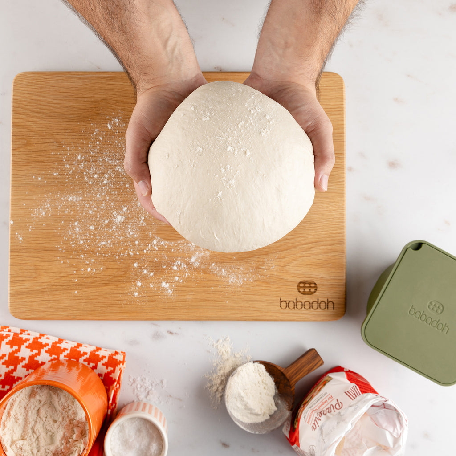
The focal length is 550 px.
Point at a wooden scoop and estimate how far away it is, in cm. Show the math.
Position in the image: (282, 390)
Opposite edges: (252, 432), (312, 348)
Size in pixels = √((312 - 252)² + (432 - 348)²) = 103 px
Real size ≈ 12.2 cm
Depth = focal length · real size / size in pixels = 550 · 12.2 / 103 = 65.1 cm
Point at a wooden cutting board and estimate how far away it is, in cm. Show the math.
Position in the image: (128, 243)
Opposite edges: (11, 175), (344, 289)
Size in pixels = √((344 - 11)² + (289 - 175)²) = 352 px
Real size ≈ 42.3 cm
Depth = focal length · real size / size in pixels = 550 · 42.3 / 352 = 66.1 cm
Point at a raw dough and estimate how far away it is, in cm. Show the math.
Position in the image: (232, 168)
Opposite edges: (191, 93), (271, 242)
Size in pixels = √((271 - 191)² + (242 - 93)²) = 169 px
Real size ≈ 16.1 cm
Depth = focal length · real size / size in pixels = 550 · 16.1 / 169 = 52.4 cm
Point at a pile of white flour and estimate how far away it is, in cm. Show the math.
Position in the image: (250, 393)
Opposite edges: (250, 361), (250, 422)
Size in pixels = 422 - 361 = 61 px
Real size ≈ 7.1 cm
Depth = focal length · real size / size in pixels = 550 · 7.1 / 61 = 64.0 cm
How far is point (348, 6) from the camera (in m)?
0.585
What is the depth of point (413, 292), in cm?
62.3
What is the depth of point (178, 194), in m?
0.525
